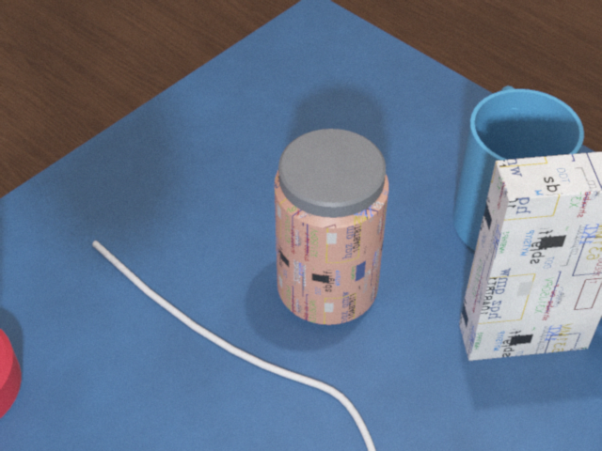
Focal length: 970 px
dist the box at (537,259) to the surface at (520,193) = 6.7 cm
estimated depth of the box at (537,259) = 63.3 cm
the jar at (329,225) distance from viewpoint = 64.7 cm
the surface at (551,260) distance from lens = 63.5 cm
